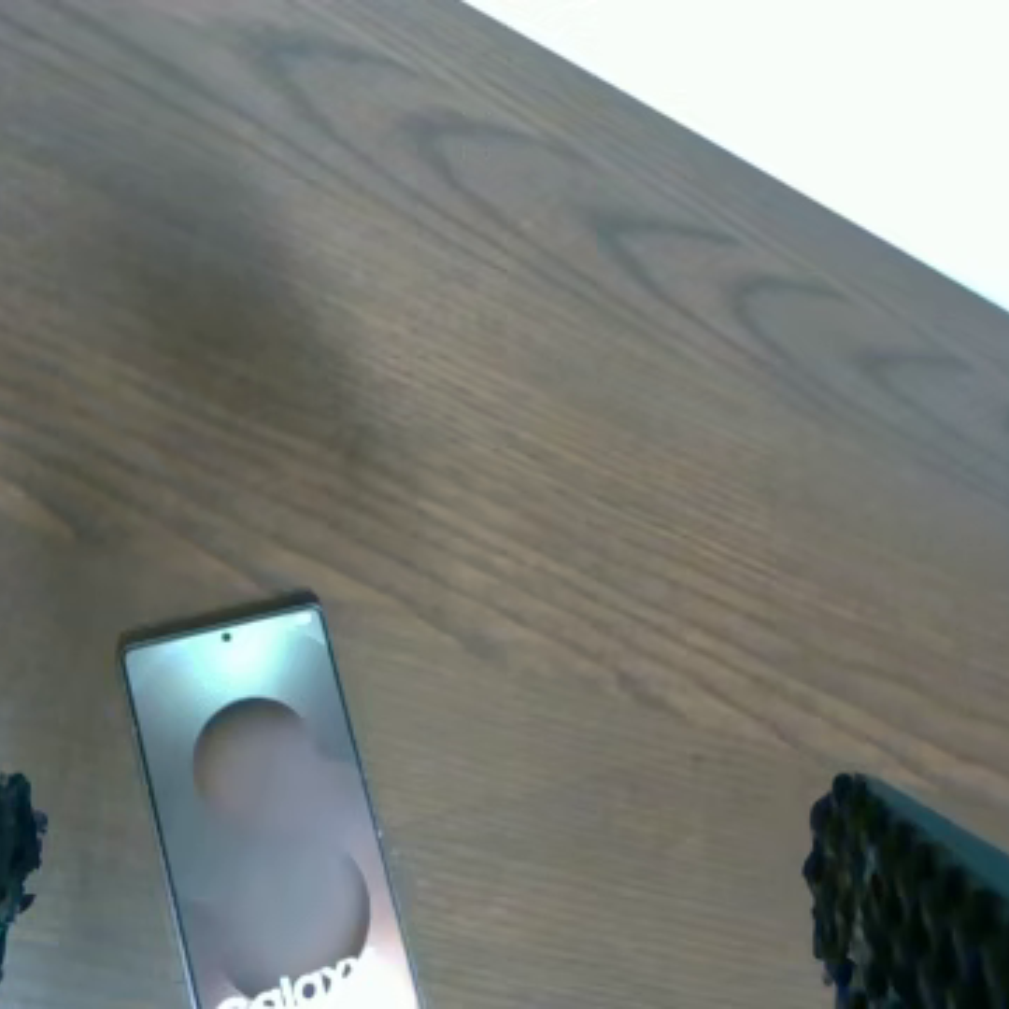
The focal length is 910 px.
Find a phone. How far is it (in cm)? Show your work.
Pixel: (284, 901)
Edge pixels: (160, 845), (368, 798)
Apparent size = √((368 - 160)² + (845 - 798)²) = 213 px
Physical size ≈ 7.5 cm
Distance from the camera = focal length · physical size / apparent size = 910 · 7.5 / 213 = 32.0 cm
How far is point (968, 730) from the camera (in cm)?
50.2
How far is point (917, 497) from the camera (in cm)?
54.1
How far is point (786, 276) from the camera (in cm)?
54.7
